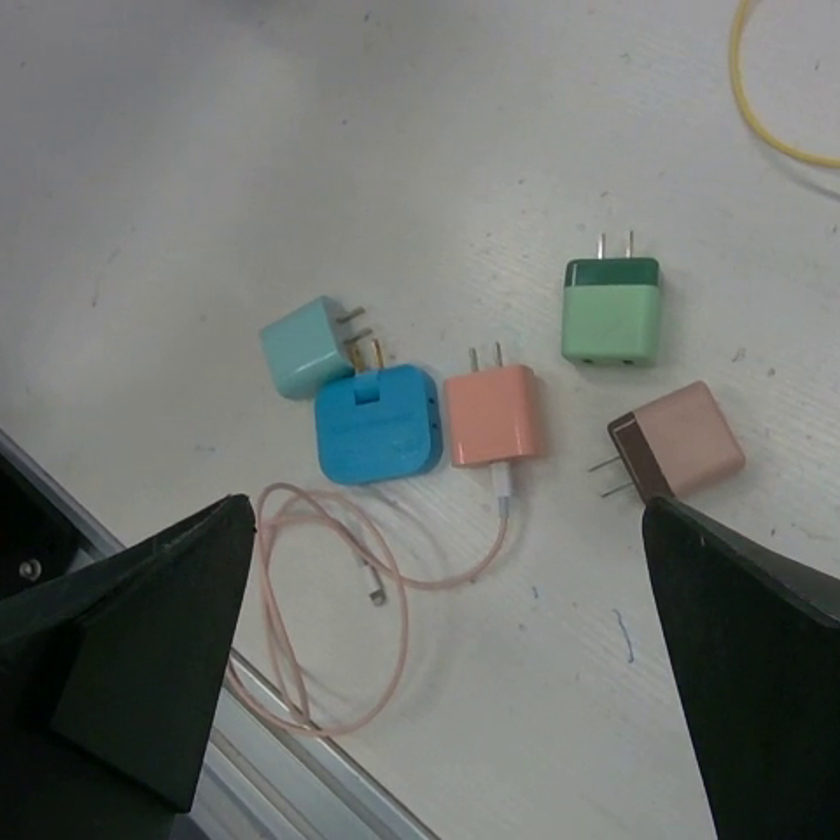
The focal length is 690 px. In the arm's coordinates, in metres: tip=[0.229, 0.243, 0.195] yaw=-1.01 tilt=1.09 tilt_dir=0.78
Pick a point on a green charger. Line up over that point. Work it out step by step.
Green charger: pixel (611, 296)
Where the gripper would land: (604, 531)
Gap right in the image ≈ 0.012 m
Gap up in the image ≈ 0.100 m
Image right, in the arm's axes = (cos(yaw), sin(yaw)) = (cos(-1.01), sin(-1.01)) = (0.532, -0.847)
Image up, in the arm's axes = (-sin(yaw), cos(yaw)) = (0.847, 0.532)
Move = gap right * image right + gap up * image up = 0.012 * (0.532, -0.847) + 0.100 * (0.847, 0.532) = (0.091, 0.043) m
Target = tip + move = (0.229, 0.243) + (0.091, 0.043) = (0.320, 0.286) m
Distance to move = sqrt(0.091^2 + 0.043^2) = 0.101 m
Lined up to begin with (within 0.02 m)? 0.101 >= 0.02, so no
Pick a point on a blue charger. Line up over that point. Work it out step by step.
Blue charger: pixel (378, 433)
Where the gripper would land: (604, 531)
Gap right in the image ≈ -0.108 m
Gap up in the image ≈ 0.049 m
Image right, in the arm's axes = (cos(yaw), sin(yaw)) = (cos(-1.01), sin(-1.01)) = (0.532, -0.847)
Image up, in the arm's axes = (-sin(yaw), cos(yaw)) = (0.847, 0.532)
Move = gap right * image right + gap up * image up = -0.108 * (0.532, -0.847) + 0.049 * (0.847, 0.532) = (-0.016, 0.118) m
Target = tip + move = (0.229, 0.243) + (-0.016, 0.118) = (0.213, 0.361) m
Distance to move = sqrt((-0.016)^2 + 0.118^2) = 0.119 m
Lined up to begin with (within 0.02 m)? 0.119 >= 0.02, so no
